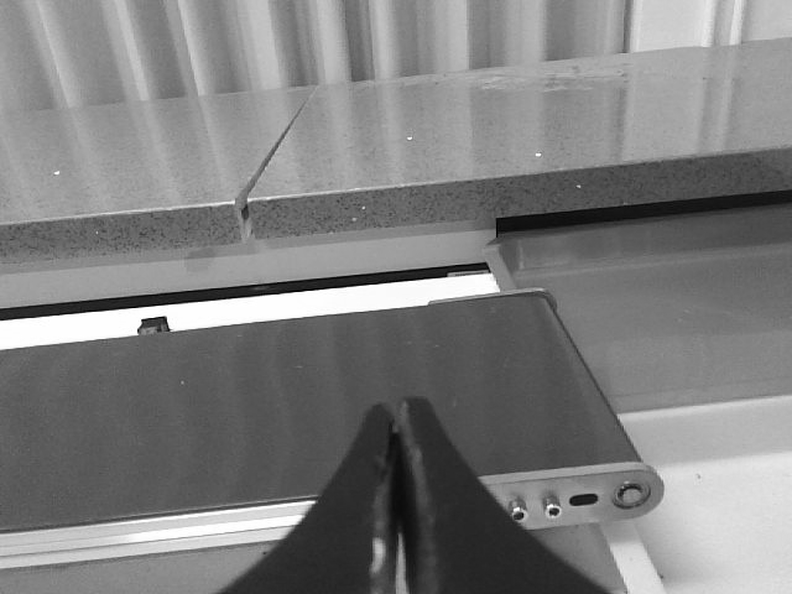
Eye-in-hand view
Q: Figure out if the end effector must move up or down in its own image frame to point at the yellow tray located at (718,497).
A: Down.
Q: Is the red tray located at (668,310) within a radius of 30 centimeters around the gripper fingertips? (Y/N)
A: N.
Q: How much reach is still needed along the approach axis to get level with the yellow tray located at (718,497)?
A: 16.1 centimeters.
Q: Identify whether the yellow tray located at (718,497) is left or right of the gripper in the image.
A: Right.
